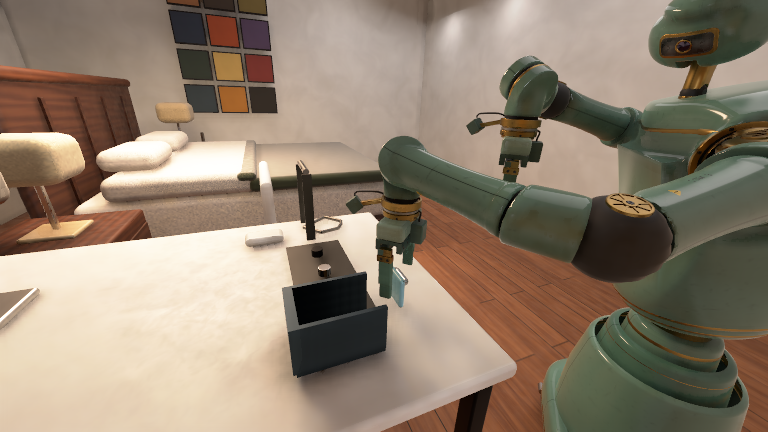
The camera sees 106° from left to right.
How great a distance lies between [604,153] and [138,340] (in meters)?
2.96

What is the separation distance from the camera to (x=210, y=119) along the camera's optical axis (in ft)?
12.60

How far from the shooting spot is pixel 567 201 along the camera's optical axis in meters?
0.30

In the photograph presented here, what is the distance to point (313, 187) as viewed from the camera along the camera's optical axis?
2103 millimetres

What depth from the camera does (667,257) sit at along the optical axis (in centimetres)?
27.3

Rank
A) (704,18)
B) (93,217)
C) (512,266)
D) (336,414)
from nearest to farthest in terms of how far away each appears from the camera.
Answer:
(336,414), (704,18), (93,217), (512,266)

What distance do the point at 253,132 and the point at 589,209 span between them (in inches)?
175.48

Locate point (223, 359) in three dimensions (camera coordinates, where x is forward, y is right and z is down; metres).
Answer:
(0.452, -0.249, 0.222)

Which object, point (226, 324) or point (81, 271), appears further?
point (81, 271)

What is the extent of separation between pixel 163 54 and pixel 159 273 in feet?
13.21

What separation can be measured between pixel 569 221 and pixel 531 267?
2105 millimetres

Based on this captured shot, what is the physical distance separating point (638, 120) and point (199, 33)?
432.3 cm

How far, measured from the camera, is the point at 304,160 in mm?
2466

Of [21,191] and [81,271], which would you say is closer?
[81,271]

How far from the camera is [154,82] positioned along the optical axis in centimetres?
349.4

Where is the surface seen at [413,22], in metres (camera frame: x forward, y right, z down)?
(4.365, 0.442, -2.897)

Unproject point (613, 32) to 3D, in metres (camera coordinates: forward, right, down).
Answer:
(2.191, 1.725, -1.379)

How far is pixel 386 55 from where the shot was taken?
4388 millimetres

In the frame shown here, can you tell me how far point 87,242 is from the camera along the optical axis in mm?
1189

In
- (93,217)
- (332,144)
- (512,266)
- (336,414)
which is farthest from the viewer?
(332,144)

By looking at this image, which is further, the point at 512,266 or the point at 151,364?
the point at 512,266

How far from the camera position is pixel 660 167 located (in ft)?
1.75

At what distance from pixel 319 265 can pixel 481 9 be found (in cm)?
391.7
